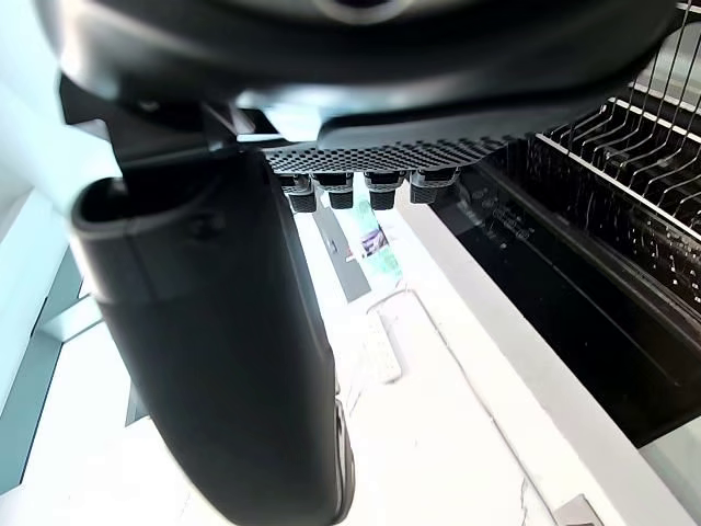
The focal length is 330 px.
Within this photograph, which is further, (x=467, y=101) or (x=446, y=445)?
(x=446, y=445)

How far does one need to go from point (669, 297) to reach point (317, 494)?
423mm

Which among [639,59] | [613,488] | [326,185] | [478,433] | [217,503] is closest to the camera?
[639,59]

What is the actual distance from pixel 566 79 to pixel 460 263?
356 millimetres

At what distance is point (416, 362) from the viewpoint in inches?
36.12

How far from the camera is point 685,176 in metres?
0.40

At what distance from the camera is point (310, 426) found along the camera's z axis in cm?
6.5

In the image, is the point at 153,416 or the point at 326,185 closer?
the point at 153,416

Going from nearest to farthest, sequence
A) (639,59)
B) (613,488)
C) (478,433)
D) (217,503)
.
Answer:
(639,59), (217,503), (613,488), (478,433)

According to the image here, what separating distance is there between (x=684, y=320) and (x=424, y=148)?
1.317ft

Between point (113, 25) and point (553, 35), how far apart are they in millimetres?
52

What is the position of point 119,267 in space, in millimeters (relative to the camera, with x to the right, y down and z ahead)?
(-32, 0, 44)

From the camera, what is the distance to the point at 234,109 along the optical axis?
4.6 cm

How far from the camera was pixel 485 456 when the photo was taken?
0.73 meters

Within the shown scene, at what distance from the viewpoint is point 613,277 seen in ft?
1.17

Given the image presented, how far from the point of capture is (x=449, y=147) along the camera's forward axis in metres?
0.06

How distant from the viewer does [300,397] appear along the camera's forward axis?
61 mm

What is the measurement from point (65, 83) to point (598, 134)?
0.61 meters

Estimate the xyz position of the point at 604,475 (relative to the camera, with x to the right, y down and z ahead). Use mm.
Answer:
(179, 149, 235)

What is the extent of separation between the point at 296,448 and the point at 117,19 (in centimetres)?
7.0

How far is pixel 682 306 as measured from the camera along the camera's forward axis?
0.33 metres

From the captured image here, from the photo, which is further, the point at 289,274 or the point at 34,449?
the point at 34,449

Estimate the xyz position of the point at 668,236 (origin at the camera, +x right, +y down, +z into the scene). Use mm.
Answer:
(364, -38, 379)
